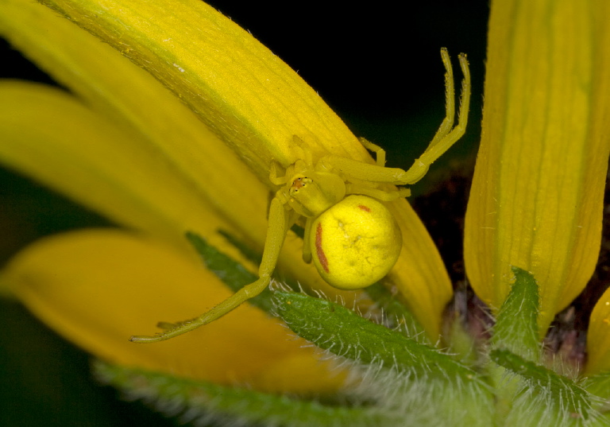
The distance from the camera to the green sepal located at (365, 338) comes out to 6 cm.
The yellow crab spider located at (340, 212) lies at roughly 7 cm from the camera.
